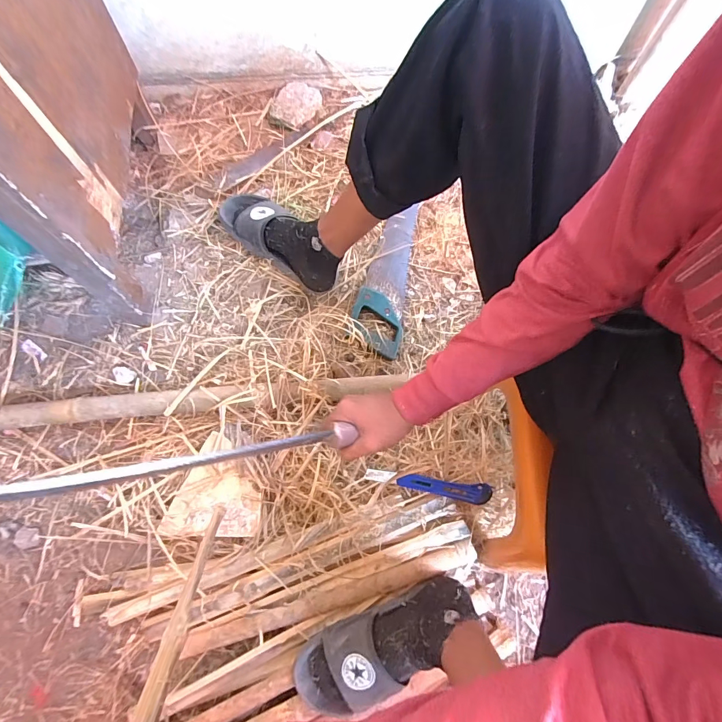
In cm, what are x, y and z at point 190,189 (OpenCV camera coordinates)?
(-33.2, -33.6, 73.9)

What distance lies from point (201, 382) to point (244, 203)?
327 millimetres

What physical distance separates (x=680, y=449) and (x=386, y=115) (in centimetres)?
44.0

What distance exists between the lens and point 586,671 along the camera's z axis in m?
0.213

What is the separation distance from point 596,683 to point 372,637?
34.1 cm

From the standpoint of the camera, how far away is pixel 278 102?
78.5 centimetres

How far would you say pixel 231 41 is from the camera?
0.729 m

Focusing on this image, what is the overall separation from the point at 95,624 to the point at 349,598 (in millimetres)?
384

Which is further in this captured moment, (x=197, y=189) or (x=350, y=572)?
(x=197, y=189)

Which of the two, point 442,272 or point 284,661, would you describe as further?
point 442,272

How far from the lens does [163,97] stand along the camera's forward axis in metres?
0.812

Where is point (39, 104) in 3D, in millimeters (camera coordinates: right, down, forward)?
(-380, -303, 447)

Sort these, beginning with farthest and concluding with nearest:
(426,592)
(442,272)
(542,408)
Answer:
(442,272) → (426,592) → (542,408)

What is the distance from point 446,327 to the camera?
2.347 ft

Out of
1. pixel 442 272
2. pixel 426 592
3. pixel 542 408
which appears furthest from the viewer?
pixel 442 272

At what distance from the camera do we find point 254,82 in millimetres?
806

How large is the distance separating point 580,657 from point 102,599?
0.648m

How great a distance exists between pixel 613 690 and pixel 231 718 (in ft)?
1.676

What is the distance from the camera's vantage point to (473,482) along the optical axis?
22.31 inches

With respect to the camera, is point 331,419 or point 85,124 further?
point 85,124

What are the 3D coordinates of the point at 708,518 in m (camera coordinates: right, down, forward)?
(0.264, 0.119, 0.287)

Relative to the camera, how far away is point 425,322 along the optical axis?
0.715 m

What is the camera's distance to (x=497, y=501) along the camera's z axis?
1.872 feet
